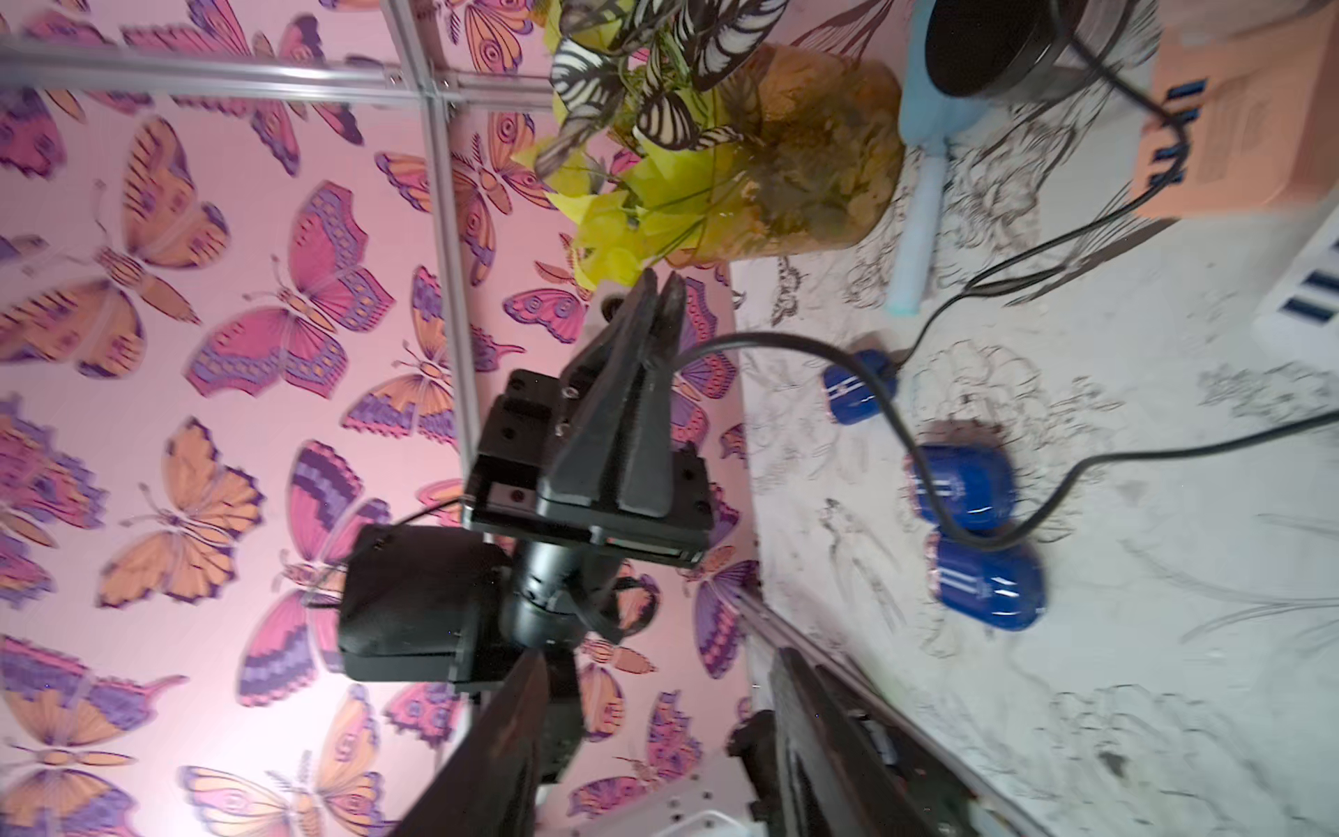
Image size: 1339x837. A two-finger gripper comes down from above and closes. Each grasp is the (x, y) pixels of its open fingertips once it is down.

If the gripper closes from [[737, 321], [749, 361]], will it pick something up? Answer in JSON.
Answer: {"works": true}

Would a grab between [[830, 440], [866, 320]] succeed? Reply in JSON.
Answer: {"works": true}

